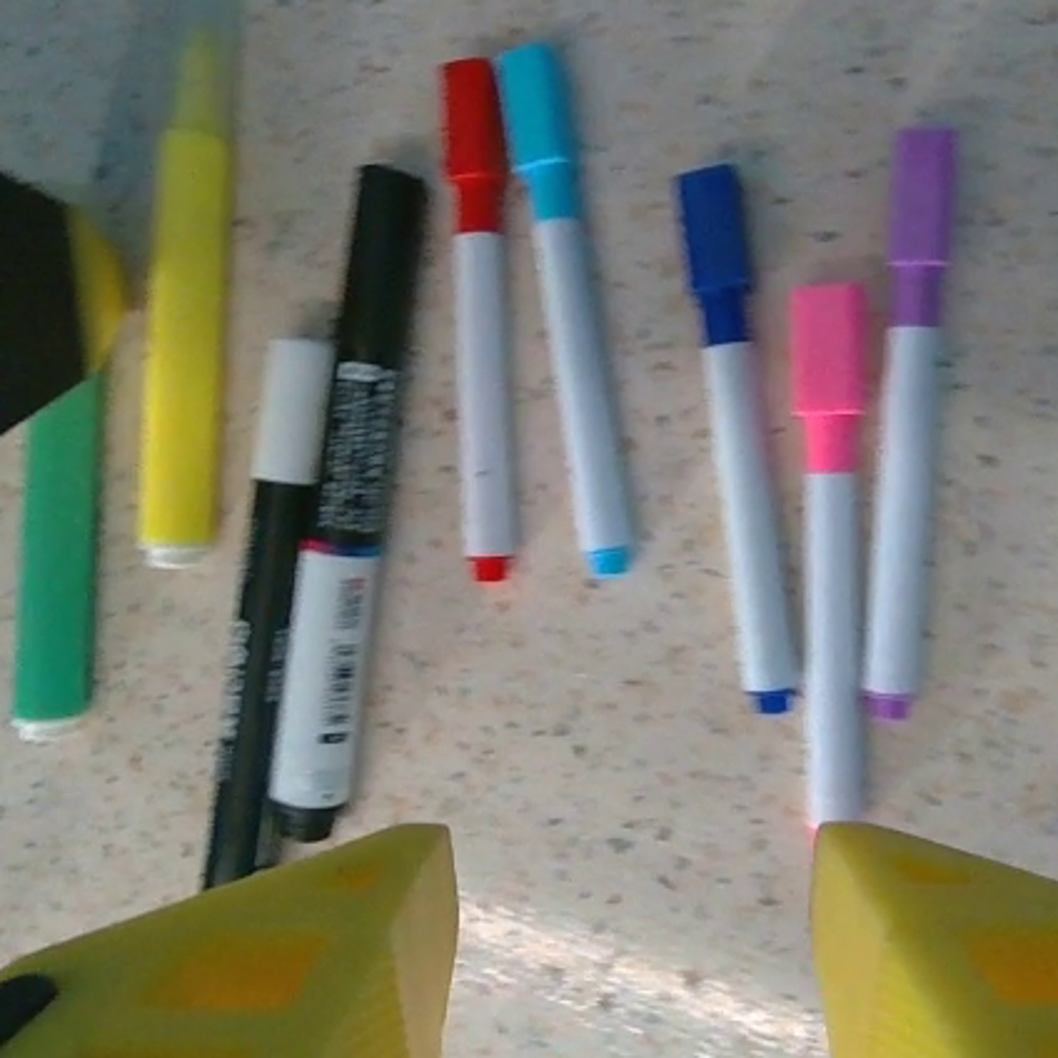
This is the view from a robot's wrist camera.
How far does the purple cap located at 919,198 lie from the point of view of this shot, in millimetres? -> 173 millimetres
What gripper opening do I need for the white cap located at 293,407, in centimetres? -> 1.4 centimetres
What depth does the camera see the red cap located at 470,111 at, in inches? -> 7.8 inches
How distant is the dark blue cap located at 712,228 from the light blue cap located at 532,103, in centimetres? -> 4.6 centimetres
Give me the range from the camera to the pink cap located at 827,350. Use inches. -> 7.1 inches
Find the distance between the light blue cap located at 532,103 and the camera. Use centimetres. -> 19.4 centimetres
